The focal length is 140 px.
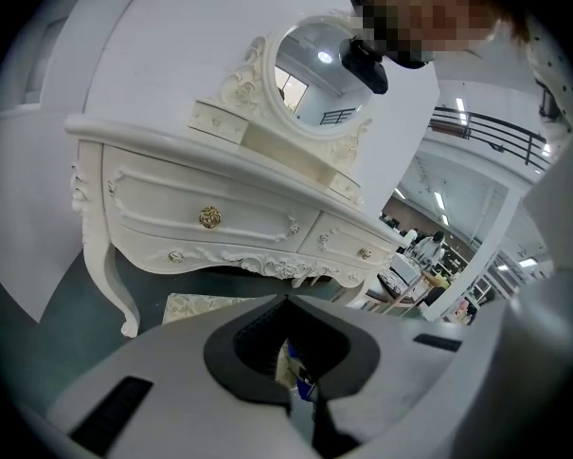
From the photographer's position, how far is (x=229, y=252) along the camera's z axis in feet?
0.867

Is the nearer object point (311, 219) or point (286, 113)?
point (311, 219)

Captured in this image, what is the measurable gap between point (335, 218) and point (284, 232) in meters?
0.117

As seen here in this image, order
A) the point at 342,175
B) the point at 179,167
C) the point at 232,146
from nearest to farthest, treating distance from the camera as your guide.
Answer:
the point at 179,167 < the point at 232,146 < the point at 342,175

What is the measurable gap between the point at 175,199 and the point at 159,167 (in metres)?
0.048

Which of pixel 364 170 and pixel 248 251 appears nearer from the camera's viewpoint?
pixel 248 251

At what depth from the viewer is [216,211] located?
193mm

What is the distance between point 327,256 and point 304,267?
6.9cm

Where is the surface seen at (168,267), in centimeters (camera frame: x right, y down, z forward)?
(-22.0, 7.2, 21.8)

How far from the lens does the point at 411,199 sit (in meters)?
4.435

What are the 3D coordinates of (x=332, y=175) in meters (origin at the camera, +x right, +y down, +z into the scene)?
(0.193, -0.223, 0.559)

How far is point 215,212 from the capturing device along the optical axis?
0.192 meters

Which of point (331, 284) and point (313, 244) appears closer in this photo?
point (313, 244)

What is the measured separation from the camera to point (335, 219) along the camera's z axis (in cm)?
30.7

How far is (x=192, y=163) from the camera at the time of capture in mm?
147

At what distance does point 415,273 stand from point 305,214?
9.607ft

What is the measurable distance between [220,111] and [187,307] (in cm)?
51.5

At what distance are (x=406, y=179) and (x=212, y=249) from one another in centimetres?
557.3

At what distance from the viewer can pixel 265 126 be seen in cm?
38.1

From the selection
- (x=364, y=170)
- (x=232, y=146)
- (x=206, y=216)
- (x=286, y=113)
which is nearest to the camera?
(x=206, y=216)

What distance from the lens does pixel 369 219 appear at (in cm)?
33.4

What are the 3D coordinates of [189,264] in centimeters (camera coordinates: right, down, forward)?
(-18.0, 6.5, 23.5)

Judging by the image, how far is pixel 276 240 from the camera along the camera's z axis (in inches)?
11.37
